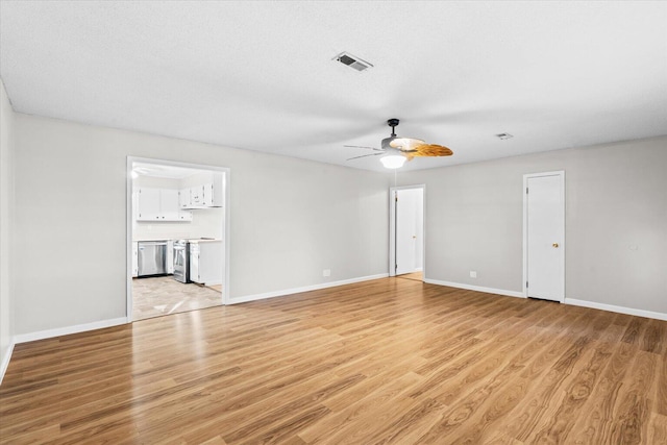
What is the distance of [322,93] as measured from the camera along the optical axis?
307 cm

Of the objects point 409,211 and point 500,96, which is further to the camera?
point 409,211

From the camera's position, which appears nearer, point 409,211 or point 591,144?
point 591,144

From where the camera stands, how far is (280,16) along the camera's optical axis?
6.36 feet

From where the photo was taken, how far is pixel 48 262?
3.67 m

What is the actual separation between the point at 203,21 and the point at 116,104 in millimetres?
2004

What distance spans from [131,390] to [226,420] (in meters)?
0.94

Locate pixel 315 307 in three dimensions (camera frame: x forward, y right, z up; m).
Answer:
(4.95, -0.28, -1.32)

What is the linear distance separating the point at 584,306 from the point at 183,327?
589cm

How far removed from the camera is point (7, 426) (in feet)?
6.70

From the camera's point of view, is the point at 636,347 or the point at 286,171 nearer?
the point at 636,347

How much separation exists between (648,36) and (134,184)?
9.21 m

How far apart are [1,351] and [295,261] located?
3931 millimetres

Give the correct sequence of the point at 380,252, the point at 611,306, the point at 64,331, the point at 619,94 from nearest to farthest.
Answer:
the point at 619,94 → the point at 64,331 → the point at 611,306 → the point at 380,252

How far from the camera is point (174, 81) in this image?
9.28 feet

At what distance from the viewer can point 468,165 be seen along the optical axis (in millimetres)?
6402

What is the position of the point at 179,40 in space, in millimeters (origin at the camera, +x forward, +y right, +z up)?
(2180, -1048, 1243)

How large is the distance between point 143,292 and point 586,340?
6.87 m

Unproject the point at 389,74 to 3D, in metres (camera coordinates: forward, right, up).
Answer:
(2.66, 0.46, 1.23)

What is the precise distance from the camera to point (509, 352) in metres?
3.25

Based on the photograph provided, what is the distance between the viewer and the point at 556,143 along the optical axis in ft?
15.9

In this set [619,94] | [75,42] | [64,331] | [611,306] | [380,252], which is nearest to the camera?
[75,42]

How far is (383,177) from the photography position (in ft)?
25.3
